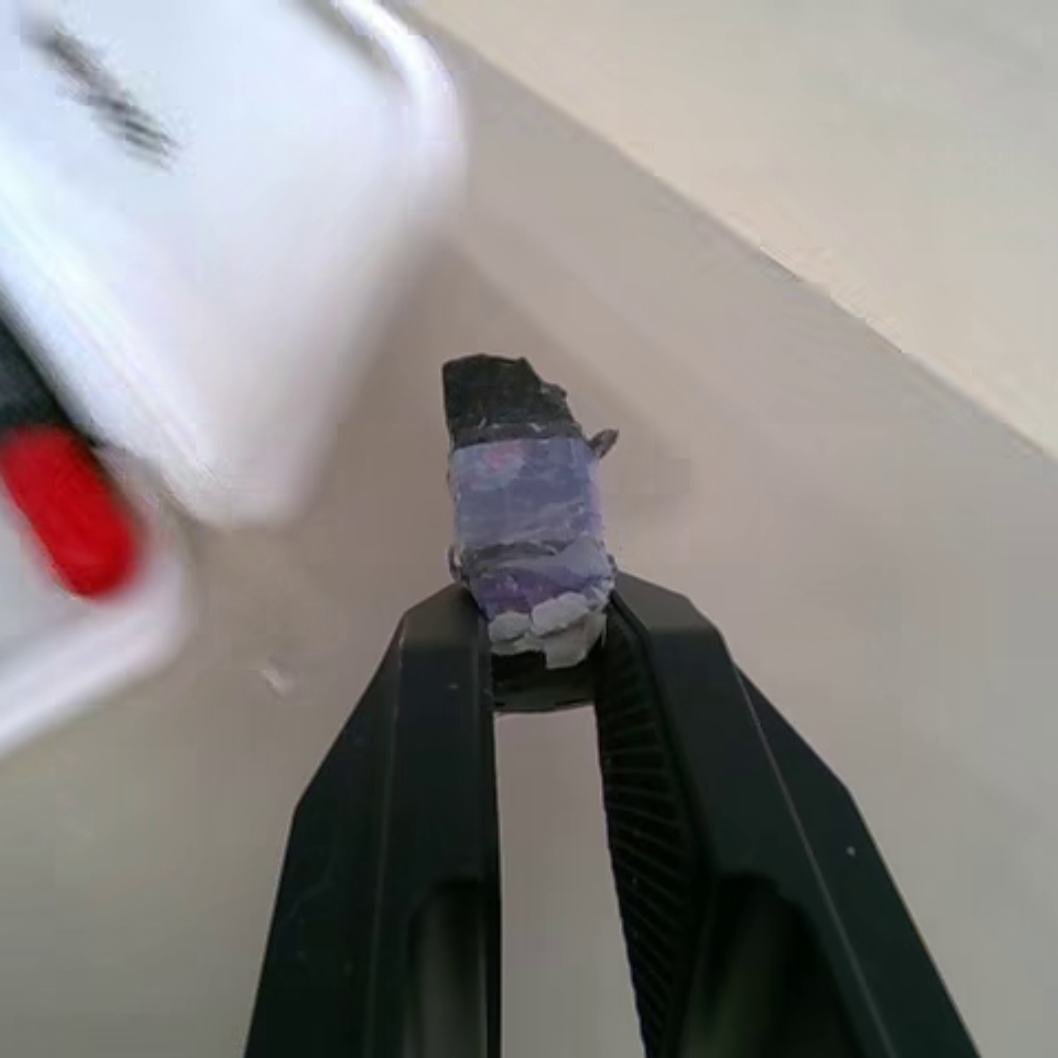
The physical width of the small dark stubby cylinder at (530, 512) comes out to 15 millimeters.
The distance from the camera to the small dark stubby cylinder at (530, 512) is 89 millimeters.
